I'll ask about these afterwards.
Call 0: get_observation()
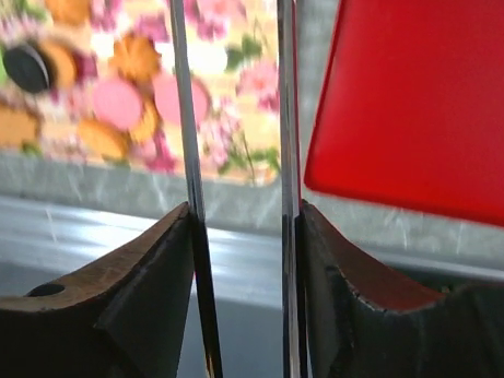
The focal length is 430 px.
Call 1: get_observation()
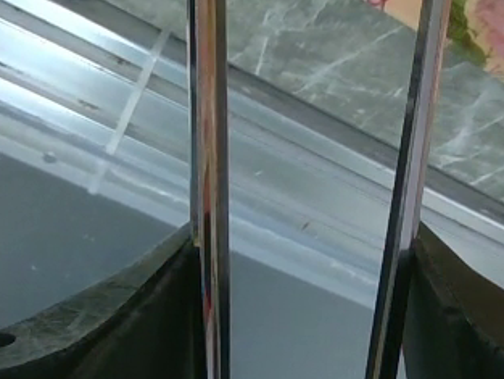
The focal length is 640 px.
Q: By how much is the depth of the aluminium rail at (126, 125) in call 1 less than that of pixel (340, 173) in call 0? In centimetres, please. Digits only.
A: 8.7
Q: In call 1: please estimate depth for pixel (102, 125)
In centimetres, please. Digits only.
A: 28.5
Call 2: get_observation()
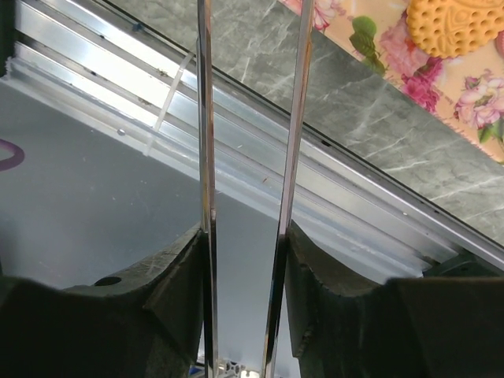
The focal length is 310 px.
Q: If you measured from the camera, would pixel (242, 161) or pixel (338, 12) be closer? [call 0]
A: pixel (338, 12)
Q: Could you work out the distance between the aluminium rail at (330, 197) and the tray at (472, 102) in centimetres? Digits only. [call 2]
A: 12.2
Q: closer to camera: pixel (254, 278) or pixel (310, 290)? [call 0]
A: pixel (310, 290)
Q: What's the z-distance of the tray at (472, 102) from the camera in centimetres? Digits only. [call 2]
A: 19.5
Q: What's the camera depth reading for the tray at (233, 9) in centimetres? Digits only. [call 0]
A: 31.2
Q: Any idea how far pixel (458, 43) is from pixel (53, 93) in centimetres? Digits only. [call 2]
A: 27.0
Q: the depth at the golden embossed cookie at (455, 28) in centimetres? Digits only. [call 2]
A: 15.6
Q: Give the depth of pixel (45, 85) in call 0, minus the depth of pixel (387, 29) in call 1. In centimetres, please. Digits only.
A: 12.0
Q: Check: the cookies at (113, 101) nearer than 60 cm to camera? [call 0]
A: Yes
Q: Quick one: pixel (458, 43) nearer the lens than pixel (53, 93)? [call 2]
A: Yes
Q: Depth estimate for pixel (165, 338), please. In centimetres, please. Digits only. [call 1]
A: 10.2
